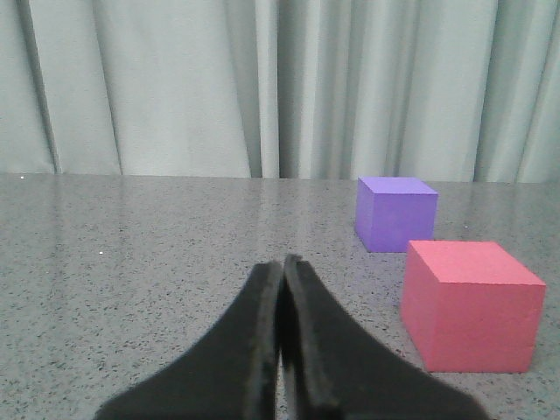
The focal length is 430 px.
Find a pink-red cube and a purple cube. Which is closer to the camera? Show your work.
Pink-red cube: at (471, 305), depth ≈ 24.1 cm
Purple cube: at (395, 207), depth ≈ 40.0 cm
Comparison: 24.1 < 40.0
Closer to the camera: pink-red cube
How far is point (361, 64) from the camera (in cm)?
64.1
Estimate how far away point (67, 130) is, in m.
0.64
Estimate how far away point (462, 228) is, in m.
0.48
